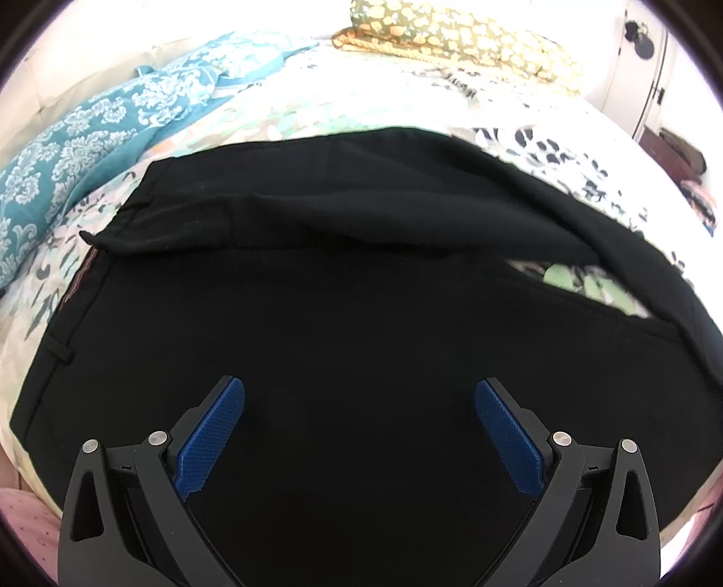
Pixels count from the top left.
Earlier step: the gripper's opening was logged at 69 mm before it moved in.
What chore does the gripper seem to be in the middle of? Folding or arranging clothing
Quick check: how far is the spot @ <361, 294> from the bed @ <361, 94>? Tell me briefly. Roughly 16.8 inches.
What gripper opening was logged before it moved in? 69 mm
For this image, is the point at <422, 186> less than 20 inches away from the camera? Yes.
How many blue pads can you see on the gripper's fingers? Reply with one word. Two
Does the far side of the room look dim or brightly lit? Brightly lit
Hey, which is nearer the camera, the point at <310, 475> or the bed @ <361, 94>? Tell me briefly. It looks like the point at <310, 475> is nearer.
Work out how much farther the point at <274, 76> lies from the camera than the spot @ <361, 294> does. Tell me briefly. The gap is 14.4 inches.
